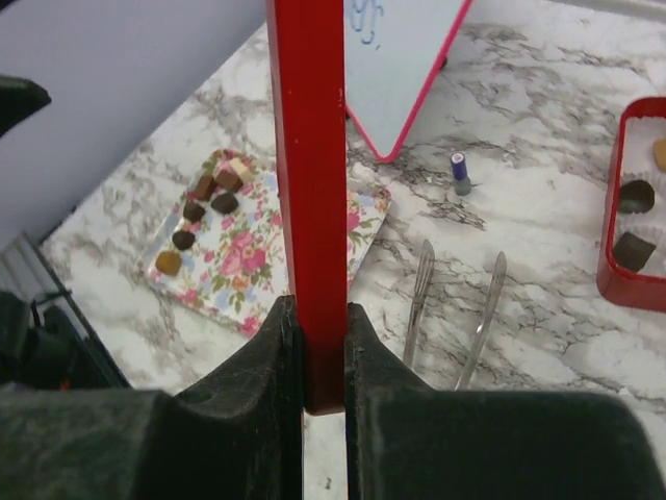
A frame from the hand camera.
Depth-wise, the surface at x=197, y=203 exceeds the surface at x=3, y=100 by 40.4 centimeters.
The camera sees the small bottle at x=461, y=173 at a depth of 45.9 centimeters.
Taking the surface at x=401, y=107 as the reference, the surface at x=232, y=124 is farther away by 21.4 centimeters.
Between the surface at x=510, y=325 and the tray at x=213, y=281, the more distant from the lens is the tray at x=213, y=281.
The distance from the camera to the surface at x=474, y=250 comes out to 45.4 centimeters.
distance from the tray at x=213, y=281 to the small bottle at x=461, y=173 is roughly 31.2 centimeters
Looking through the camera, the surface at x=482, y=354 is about 40.4 centimeters away.
